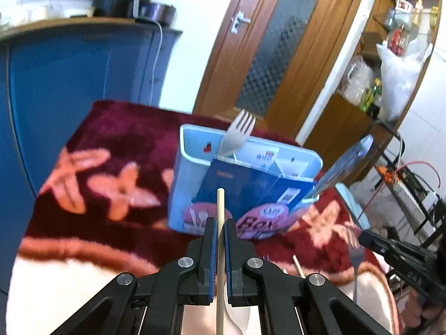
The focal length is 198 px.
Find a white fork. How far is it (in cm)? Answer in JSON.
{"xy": [237, 132], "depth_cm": 21.8}
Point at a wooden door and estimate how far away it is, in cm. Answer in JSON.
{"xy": [277, 36], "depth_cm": 110.3}
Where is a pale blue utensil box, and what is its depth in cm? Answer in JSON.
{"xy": [194, 174], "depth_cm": 17.2}
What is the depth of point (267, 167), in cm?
25.8
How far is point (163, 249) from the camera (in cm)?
19.8
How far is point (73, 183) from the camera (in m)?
0.215
